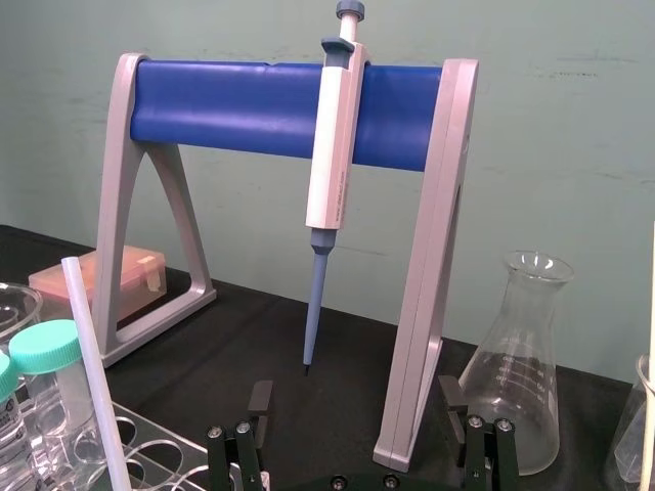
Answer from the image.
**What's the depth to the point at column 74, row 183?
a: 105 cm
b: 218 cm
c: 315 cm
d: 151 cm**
a

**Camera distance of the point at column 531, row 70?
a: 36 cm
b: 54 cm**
b

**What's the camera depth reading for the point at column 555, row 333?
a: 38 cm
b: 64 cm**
b

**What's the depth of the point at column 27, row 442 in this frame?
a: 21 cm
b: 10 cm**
a

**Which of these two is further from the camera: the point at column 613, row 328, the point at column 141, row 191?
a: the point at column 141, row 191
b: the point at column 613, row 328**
a

